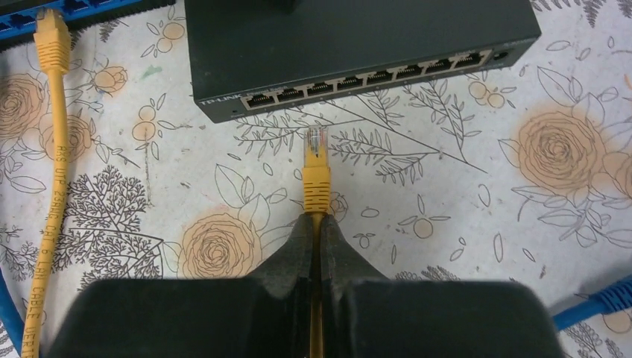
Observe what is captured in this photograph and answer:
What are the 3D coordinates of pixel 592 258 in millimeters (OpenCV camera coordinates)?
(124, 34, 144)

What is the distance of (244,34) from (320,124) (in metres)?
0.055

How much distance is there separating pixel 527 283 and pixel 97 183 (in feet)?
0.704

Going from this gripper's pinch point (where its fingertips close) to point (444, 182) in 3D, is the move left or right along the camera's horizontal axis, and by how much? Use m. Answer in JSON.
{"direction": "right", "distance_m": 0.061}

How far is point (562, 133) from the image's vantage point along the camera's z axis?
0.514ft

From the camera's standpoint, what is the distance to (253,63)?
0.146 m

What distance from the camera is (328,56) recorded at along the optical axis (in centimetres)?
14.5

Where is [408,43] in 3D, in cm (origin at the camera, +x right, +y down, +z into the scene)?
(4.0, -6.2, 14.4)

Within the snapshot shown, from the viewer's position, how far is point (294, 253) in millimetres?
97

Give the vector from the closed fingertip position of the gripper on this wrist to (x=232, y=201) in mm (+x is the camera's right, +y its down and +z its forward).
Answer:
(-42, -9, 10)

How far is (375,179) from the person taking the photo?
0.516 ft

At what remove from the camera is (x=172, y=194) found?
162mm

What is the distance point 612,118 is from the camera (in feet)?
0.514

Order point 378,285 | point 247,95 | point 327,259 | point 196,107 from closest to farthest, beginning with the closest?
point 378,285 < point 327,259 < point 247,95 < point 196,107

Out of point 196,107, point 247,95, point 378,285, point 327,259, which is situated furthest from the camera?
point 196,107

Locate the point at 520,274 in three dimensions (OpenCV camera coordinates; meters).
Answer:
(0.091, 0.042, 0.144)

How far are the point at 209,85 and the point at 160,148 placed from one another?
0.048 m

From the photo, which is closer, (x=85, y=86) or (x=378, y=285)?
(x=378, y=285)

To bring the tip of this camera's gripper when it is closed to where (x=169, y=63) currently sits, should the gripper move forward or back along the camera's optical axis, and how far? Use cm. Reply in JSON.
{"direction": "forward", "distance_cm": 2.9}

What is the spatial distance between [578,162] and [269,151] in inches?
5.92

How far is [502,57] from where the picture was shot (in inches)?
6.09

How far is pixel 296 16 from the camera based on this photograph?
0.150 metres

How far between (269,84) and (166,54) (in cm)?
7.8

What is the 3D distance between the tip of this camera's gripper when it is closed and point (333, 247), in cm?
4.8

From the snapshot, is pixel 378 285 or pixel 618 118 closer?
pixel 378 285

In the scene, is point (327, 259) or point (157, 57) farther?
point (157, 57)

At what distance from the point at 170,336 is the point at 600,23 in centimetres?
23.4
